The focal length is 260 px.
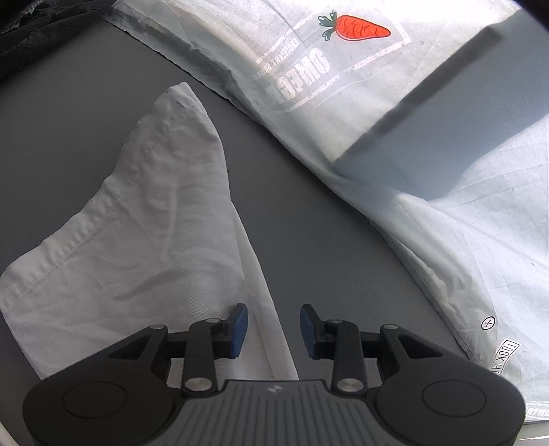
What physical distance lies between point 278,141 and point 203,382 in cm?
26.6

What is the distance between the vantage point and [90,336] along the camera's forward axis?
129 millimetres

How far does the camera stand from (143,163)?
0.159 metres

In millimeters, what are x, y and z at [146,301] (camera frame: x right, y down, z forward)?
(-79, 33, 144)

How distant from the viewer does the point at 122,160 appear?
162 mm

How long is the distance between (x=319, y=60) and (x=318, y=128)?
8.0 cm

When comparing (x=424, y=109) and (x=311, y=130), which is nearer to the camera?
(x=424, y=109)

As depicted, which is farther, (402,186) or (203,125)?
(402,186)

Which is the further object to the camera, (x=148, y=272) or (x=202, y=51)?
(x=202, y=51)

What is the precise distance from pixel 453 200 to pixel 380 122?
0.353 feet

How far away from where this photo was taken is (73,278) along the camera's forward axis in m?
0.136

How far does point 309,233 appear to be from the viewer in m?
0.248

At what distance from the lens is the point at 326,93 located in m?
0.227

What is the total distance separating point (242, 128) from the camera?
258 mm

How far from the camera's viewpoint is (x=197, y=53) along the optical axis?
0.813 ft

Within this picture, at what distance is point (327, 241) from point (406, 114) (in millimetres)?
149

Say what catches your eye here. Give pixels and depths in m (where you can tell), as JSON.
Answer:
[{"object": "grey mattress", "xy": [326, 223], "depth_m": 0.261}, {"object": "carrot", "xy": [360, 28]}]

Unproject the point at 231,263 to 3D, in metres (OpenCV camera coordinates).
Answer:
(-0.026, 0.009, 0.158)
